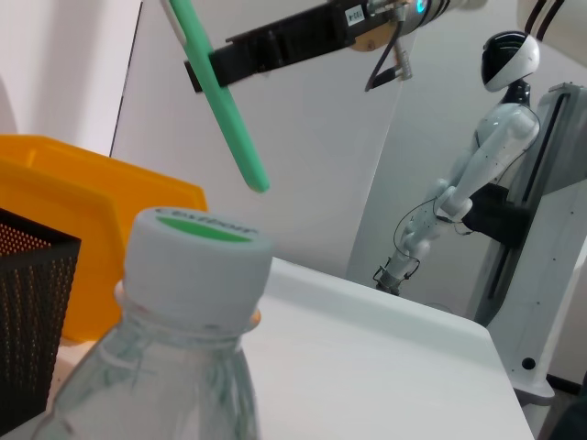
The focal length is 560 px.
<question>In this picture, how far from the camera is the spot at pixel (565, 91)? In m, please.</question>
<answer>1.85</answer>
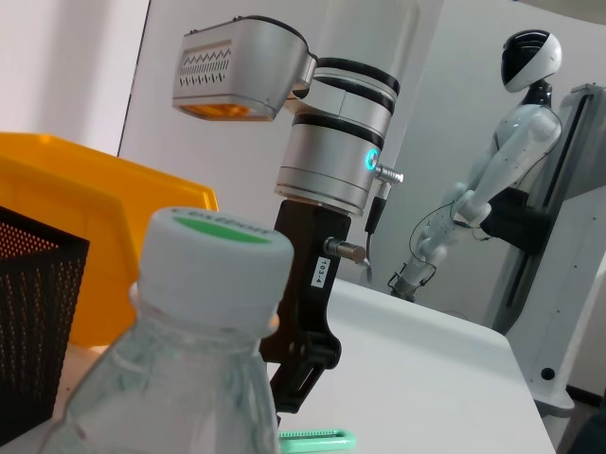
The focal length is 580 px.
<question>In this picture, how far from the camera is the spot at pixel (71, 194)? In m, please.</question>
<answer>0.40</answer>
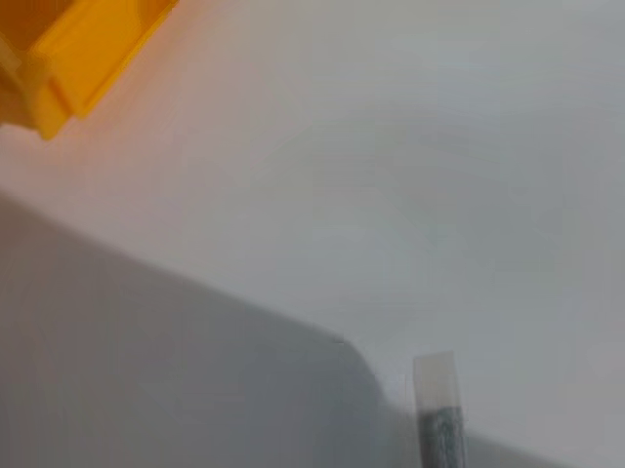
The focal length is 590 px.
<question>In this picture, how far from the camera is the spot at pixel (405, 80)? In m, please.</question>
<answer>0.28</answer>
